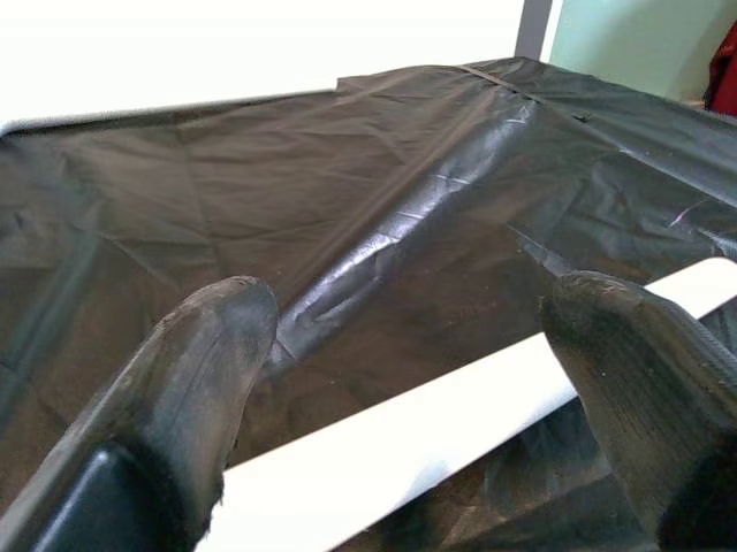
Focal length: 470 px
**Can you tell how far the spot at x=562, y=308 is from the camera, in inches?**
approx. 4 in

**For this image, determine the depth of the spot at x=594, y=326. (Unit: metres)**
approx. 0.08 m

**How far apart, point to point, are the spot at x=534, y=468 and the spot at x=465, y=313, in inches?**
approx. 4 in

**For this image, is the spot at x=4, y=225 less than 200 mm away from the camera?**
no

